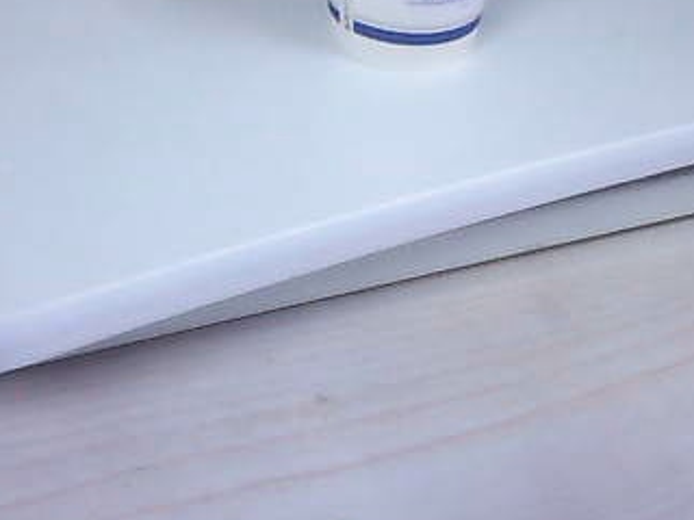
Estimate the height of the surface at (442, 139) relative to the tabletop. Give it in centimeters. 0.0 cm
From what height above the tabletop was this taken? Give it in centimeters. 17.4 cm
